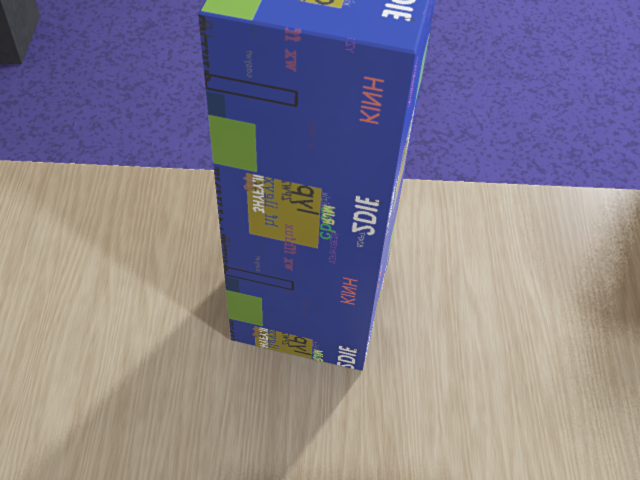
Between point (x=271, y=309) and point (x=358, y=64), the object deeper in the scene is point (x=271, y=309).
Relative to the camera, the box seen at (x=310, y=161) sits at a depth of two hundred eighty-seven millimetres.
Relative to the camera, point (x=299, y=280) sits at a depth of three hundred forty-nine millimetres.
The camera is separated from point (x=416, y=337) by four hundred eleven millimetres.
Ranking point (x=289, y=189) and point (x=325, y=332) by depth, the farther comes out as point (x=325, y=332).
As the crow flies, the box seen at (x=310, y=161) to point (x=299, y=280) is seventy-seven millimetres.
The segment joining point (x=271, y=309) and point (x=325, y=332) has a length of twenty-eight millimetres.
